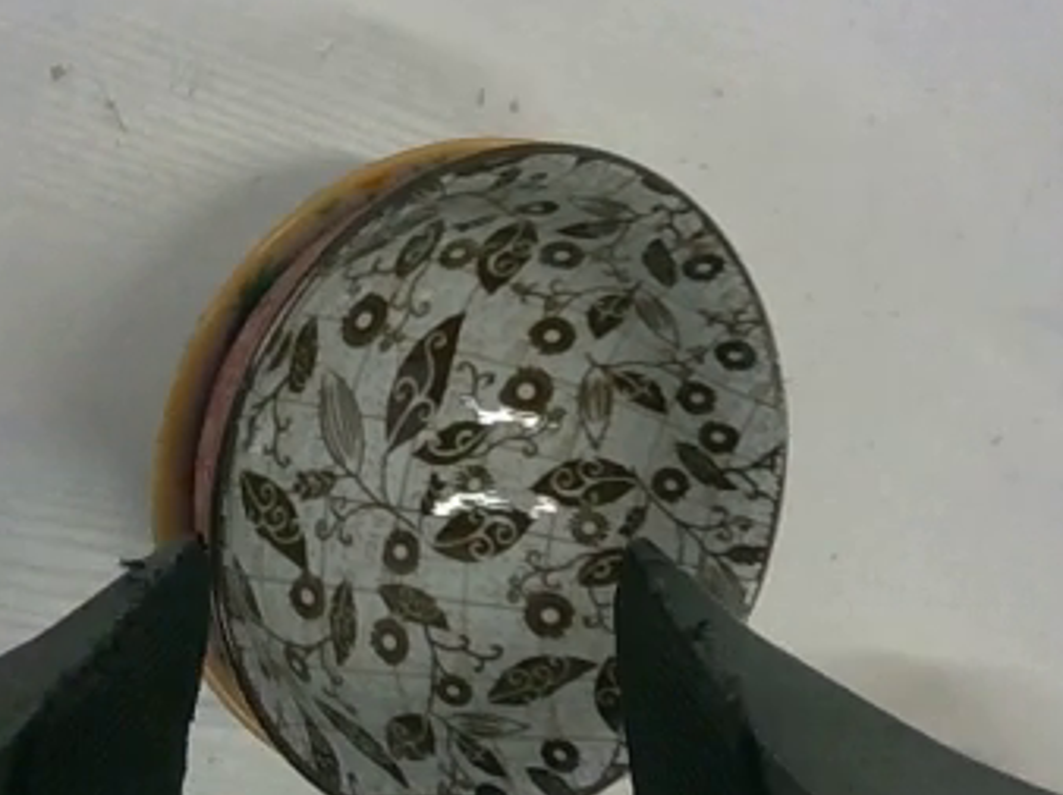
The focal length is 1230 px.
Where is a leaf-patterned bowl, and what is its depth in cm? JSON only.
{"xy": [514, 369], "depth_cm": 25.2}
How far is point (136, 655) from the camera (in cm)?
12.2
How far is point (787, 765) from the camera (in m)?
0.08
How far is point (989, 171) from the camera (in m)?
0.32
